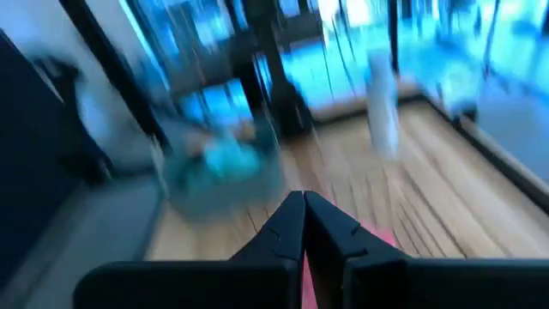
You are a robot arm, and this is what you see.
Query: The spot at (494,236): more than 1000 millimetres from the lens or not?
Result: no
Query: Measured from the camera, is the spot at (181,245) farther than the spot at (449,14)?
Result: no
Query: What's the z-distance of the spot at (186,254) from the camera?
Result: That's 561 millimetres.
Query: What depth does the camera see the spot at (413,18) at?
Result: Roughly 3385 millimetres from the viewpoint.
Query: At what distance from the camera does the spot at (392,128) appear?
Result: Roughly 601 millimetres from the viewpoint.
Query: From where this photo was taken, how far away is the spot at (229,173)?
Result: 565 millimetres.
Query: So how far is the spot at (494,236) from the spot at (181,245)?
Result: Approximately 570 millimetres.
